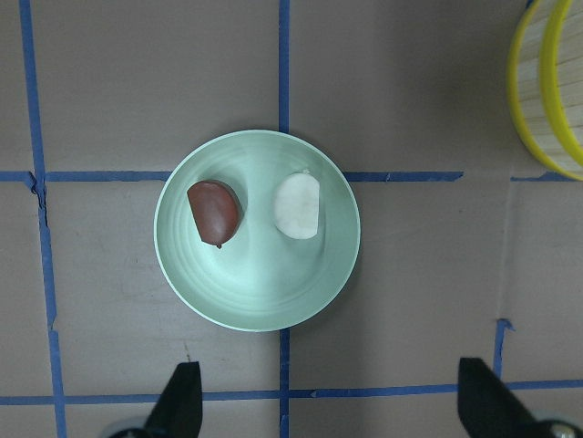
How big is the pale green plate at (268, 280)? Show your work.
Real span: about 19.9 cm
Edges: (154, 230), (359, 230)
Apparent span = 359 - 154 = 205 px
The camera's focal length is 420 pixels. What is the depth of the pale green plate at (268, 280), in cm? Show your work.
Depth = focal length * real span / apparent span = 420 * 19.9 / 205 = 40.8 cm
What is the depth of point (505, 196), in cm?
44.8
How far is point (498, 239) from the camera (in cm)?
45.5
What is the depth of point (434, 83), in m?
0.42
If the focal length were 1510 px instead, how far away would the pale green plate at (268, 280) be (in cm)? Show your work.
Depth = focal length * real span / apparent span = 1510 * 19.9 / 205 = 146.6 cm
